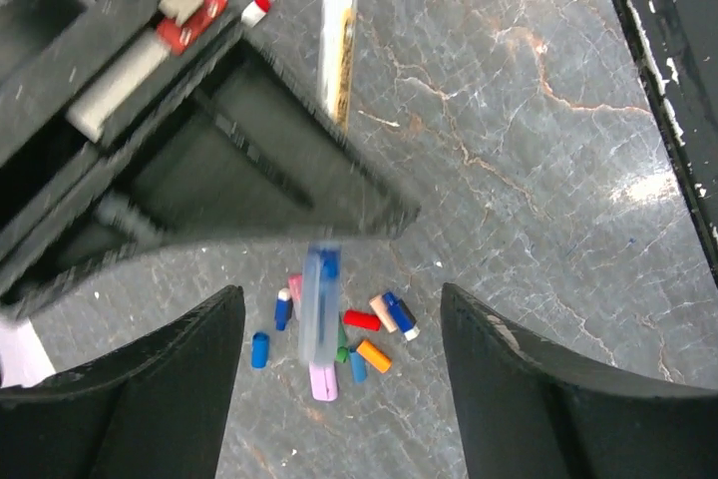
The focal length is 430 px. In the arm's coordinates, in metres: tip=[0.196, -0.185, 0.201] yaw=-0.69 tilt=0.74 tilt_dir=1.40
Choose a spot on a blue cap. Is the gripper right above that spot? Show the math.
Blue cap: pixel (259, 339)
Spot straight below the gripper: (345, 291)
Error right in the image ≈ -0.167 m
Error up in the image ≈ -0.137 m
Image right, in the arm's axes = (cos(yaw), sin(yaw)) = (cos(-0.69), sin(-0.69)) = (0.771, -0.637)
Image up, in the arm's axes = (-sin(yaw), cos(yaw)) = (0.637, 0.771)
Move = error right · image right + error up · image up = -0.167 · (0.771, -0.637) + (-0.137) · (0.637, 0.771) = (-0.216, 0.001) m
Target = tip + move = (0.196, -0.185) + (-0.216, 0.001) = (-0.020, -0.184) m
Length of the move = √((-0.216)² + 0.001²) = 0.216 m
Lined up (within 0.02 m)? 0.216 ≥ 0.02, so no
